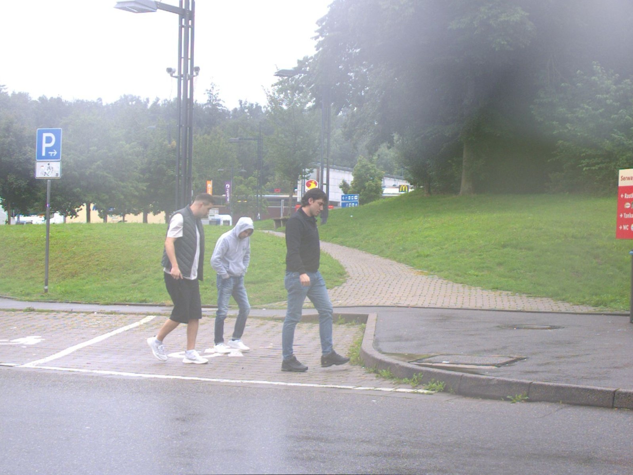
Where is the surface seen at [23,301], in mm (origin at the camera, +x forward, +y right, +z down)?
(24330, -5277, 1148)

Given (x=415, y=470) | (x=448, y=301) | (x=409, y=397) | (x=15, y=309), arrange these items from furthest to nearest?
(x=15, y=309) > (x=448, y=301) > (x=409, y=397) > (x=415, y=470)

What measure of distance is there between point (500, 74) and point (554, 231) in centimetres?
2072

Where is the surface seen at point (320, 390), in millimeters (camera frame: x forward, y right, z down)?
(12446, 34, 1394)

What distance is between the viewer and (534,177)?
50.0 m

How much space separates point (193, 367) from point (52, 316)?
760 cm

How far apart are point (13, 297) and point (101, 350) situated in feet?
30.2

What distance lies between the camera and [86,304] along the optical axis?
2350 cm

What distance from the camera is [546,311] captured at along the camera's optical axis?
63.7 ft

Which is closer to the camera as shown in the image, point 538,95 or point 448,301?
point 448,301

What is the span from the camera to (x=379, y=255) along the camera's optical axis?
107ft

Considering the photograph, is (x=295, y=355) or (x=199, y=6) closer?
(x=295, y=355)

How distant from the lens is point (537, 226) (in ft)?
103

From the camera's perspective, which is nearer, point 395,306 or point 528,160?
point 395,306

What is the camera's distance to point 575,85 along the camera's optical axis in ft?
137

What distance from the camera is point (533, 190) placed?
49.4 m

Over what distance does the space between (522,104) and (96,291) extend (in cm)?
2379

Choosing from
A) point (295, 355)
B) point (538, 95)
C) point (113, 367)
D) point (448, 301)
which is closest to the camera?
point (113, 367)

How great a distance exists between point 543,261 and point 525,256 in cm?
70

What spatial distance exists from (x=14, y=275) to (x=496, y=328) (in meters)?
14.4

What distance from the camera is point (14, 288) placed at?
1072 inches

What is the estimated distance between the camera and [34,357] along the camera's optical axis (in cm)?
1581

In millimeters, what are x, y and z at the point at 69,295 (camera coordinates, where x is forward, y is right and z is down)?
(24771, -4531, 1061)
